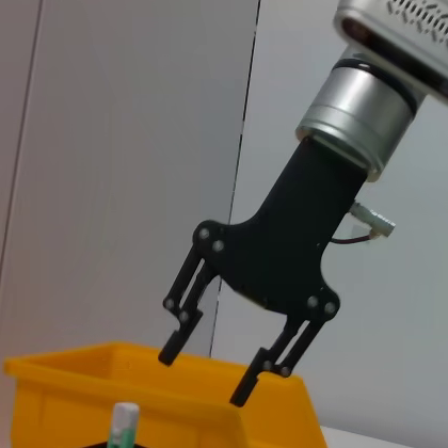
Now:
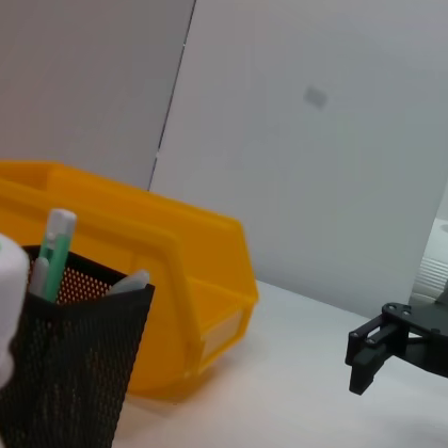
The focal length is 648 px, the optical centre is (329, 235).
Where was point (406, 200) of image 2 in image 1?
out of view
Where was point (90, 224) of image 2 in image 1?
[154, 407]
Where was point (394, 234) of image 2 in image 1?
out of view
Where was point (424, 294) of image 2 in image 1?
out of view
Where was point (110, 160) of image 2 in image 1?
[172, 327]
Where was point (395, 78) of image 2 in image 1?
[436, 206]
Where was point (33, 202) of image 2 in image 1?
[99, 391]
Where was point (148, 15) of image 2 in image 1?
[196, 187]
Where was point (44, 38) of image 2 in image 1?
[102, 226]
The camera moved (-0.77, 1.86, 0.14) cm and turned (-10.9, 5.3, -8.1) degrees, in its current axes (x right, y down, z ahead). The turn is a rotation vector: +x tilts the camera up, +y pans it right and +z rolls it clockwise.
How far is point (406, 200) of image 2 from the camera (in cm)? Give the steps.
Match in image 1: out of view, so can't triangulate
Depth by eye ≈ 88.2 cm
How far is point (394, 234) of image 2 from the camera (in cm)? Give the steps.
Match in image 1: out of view, so can't triangulate
Depth by eye ≈ 88.9 cm
